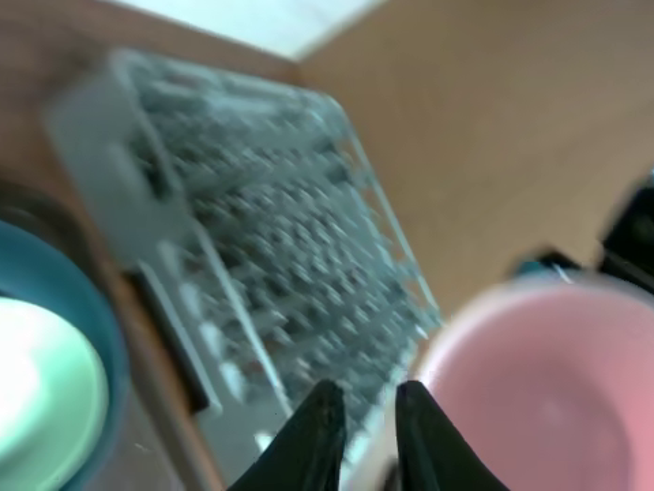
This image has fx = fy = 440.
Say the depth of point 485,381. Report lengths in inches. Tell me briefly.
Approximately 5.5 in.
Distance from camera: which is greater, point 104,195 or point 408,154? Answer in a sentence.
It's point 408,154.
From the camera's point of view, how much farther is point 342,225 than point 136,135, in inches? Answer in a sentence.
I'd say 15.6 in.
How far does point 269,122 lie from the point of view of this shot, in inches? Answer in a sentence.
Its depth is about 26.7 in.
Less than 10 in from the camera: is that where point 457,71 is?
no
